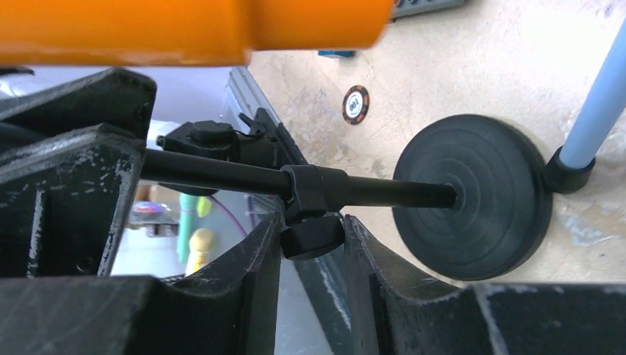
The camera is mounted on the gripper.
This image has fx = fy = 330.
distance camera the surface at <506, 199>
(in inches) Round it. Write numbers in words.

eight inches

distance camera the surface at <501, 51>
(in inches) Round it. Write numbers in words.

eight inches

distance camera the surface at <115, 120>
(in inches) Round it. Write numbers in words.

four inches

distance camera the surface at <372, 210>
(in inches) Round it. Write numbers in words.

twelve inches

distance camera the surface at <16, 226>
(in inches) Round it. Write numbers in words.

four inches

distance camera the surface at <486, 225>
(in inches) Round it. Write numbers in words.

eight inches

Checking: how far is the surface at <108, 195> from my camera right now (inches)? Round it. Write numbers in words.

four inches

